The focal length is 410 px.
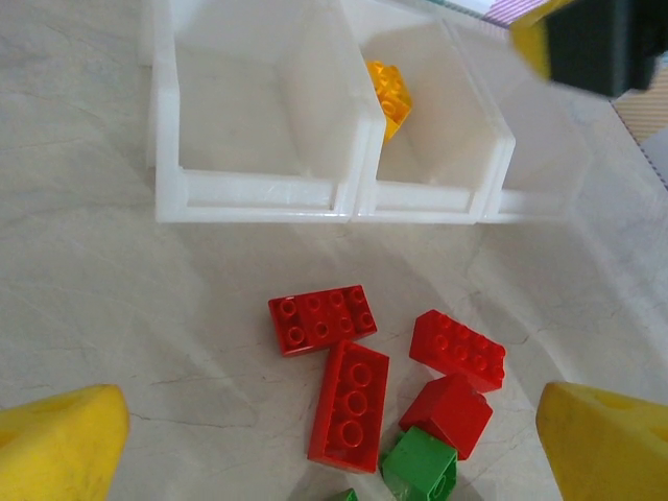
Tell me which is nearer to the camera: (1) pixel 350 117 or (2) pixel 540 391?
(1) pixel 350 117

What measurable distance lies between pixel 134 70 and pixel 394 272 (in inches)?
9.33

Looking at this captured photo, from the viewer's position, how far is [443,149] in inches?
13.76

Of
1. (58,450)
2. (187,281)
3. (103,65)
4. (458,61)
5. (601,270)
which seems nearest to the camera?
(58,450)

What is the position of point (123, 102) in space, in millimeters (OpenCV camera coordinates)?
(-137, -100, 272)

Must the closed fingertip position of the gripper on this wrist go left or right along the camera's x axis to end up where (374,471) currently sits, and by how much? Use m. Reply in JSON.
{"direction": "right", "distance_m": 0.023}

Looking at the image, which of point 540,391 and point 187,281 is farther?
point 540,391

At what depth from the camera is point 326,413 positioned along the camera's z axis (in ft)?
0.701

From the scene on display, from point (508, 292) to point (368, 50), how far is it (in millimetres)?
244

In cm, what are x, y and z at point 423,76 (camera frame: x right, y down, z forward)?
(8.6, -15.8, 36.7)

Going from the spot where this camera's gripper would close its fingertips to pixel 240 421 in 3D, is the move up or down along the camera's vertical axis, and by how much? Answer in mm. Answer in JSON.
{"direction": "down", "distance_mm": 53}

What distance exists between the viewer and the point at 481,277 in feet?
1.129

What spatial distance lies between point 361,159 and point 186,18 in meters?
0.171

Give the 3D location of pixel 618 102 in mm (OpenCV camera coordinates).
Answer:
(520, -267, 726)

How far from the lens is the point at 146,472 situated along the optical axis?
18.6 centimetres

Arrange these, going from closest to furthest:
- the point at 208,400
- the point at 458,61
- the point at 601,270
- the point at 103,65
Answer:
the point at 208,400 < the point at 103,65 < the point at 458,61 < the point at 601,270

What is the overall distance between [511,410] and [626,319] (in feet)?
0.682

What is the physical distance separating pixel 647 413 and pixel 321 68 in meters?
0.267

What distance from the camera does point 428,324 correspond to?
275 mm

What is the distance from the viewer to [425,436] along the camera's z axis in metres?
0.232

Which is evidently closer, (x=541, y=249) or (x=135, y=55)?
(x=135, y=55)

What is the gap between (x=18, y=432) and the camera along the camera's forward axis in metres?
0.069

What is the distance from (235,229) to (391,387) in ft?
0.468

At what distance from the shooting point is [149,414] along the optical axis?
19.7 cm

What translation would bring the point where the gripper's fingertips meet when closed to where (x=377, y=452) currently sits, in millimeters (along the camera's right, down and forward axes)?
(25, 70, 120)

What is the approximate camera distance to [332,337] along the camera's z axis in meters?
0.236

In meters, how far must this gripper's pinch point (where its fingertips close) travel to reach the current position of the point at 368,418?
0.143
